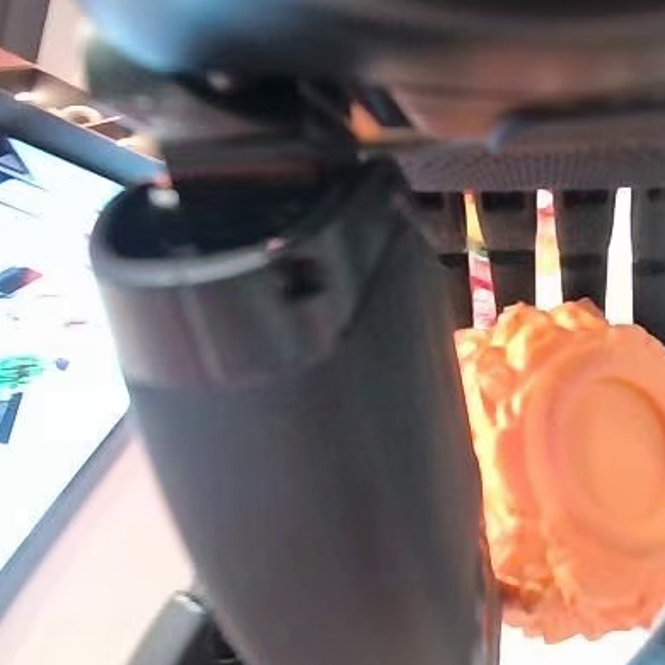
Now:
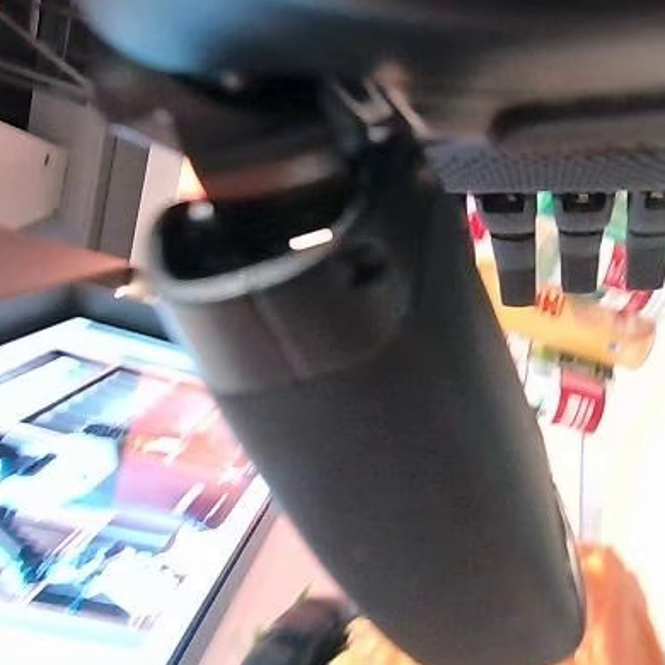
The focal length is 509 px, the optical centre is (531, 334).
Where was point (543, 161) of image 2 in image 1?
on the gripper
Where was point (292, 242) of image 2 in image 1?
moved
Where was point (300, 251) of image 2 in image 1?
moved
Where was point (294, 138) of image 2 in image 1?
on the gripper
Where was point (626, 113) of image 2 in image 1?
on the gripper
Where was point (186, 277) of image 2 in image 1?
on the gripper
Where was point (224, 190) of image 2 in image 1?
on the gripper
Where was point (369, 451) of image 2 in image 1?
on the gripper
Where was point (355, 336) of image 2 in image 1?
on the gripper
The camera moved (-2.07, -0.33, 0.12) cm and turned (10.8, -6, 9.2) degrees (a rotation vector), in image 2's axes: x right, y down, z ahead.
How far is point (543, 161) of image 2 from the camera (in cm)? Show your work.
Same point in image 1: it moves with the camera, so can't triangulate
Depth by eye ≈ 6.4 cm
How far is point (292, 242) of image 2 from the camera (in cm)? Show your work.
Same point in image 1: it moved, so can't triangulate
Depth by eye ≈ 5.0 cm
